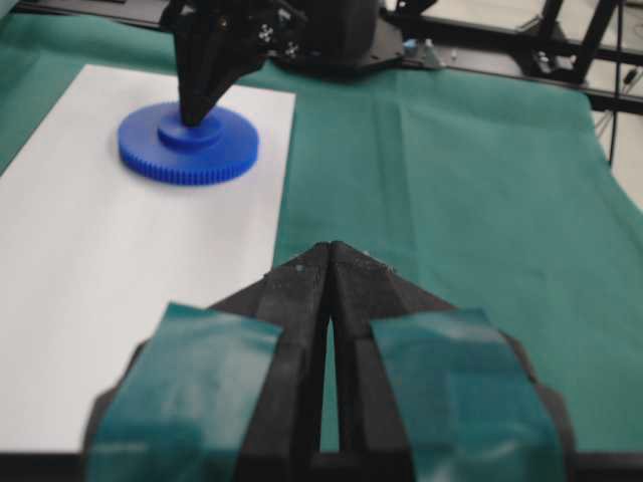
(1) Pixel column 101, row 45 is how far from pixel column 416, row 249, in mm? Roughly is fine. Answer in JSON.
Solution: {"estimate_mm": 458}
(2) Is distance camera to pixel column 421, row 78 smaller than 1000 millimetres? Answer in JSON.
Solution: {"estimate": true}
(3) depth of pixel column 236, row 178
(in mm) Roughly is fine. Answer in JSON.
Solution: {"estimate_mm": 569}
